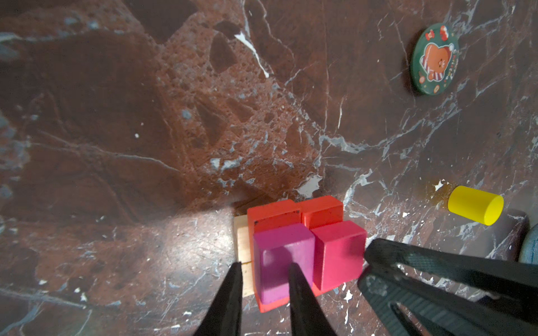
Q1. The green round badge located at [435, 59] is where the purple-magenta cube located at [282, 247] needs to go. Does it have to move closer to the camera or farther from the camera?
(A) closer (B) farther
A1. (B) farther

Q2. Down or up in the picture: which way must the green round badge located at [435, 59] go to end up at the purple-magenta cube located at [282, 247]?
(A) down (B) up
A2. (A) down

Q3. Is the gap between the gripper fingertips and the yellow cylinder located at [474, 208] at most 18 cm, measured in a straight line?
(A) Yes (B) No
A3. (B) No

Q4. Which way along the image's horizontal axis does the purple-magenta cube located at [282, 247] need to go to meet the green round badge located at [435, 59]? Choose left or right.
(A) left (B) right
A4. (B) right

